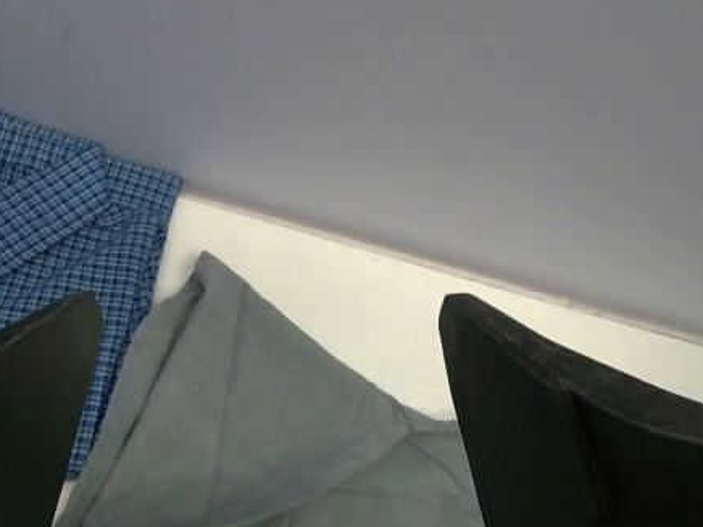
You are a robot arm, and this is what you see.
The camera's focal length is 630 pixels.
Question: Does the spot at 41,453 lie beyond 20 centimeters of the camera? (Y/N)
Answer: N

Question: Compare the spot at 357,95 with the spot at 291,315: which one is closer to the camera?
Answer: spot at 357,95

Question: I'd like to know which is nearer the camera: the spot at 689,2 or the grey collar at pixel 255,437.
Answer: spot at 689,2

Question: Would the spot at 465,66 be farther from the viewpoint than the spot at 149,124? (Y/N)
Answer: N

